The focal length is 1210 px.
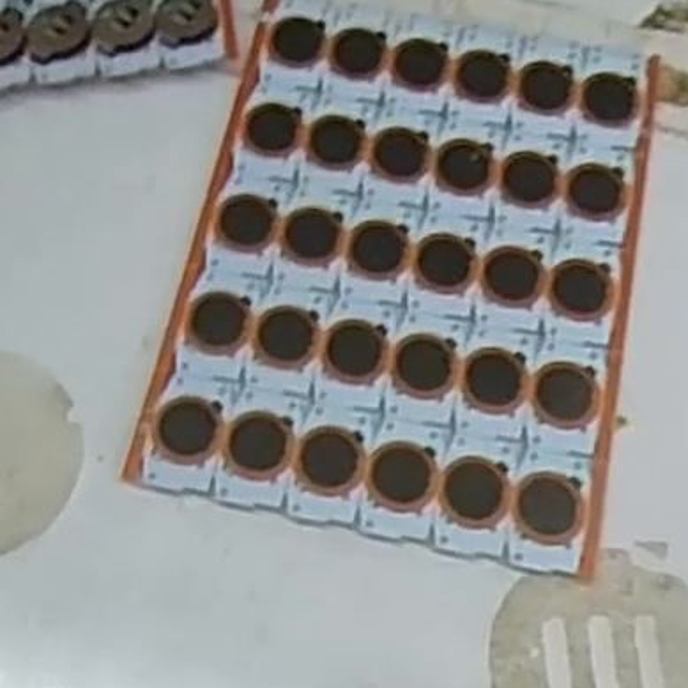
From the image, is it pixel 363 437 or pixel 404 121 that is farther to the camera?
pixel 404 121

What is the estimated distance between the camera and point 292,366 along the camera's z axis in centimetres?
31.1

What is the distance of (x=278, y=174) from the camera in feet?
1.093

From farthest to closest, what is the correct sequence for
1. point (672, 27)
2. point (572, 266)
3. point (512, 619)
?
point (672, 27), point (572, 266), point (512, 619)

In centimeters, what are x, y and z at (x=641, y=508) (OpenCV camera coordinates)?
(7.4, 4.1, 30.4)

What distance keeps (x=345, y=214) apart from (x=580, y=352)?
0.073 m

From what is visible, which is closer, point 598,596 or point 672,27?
point 598,596

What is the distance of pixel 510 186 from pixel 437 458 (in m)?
0.082

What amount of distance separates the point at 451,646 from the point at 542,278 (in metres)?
0.099

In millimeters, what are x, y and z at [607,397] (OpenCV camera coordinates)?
(67, 13, 310)

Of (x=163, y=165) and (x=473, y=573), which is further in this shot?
(x=163, y=165)

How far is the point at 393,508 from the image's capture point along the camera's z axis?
0.296m

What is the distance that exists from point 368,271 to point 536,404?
0.057 metres

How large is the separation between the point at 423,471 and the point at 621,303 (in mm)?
71

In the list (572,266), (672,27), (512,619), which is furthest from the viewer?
(672,27)

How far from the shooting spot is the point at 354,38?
0.350m

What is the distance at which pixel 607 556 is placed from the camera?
29.9 cm

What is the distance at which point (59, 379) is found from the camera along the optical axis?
313mm

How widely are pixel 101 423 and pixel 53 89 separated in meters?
0.102

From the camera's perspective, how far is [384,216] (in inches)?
12.91

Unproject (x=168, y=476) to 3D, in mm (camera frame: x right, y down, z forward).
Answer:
(-43, 33, 299)

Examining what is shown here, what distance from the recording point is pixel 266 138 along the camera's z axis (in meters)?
0.337

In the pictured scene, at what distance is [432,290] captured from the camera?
0.320 metres
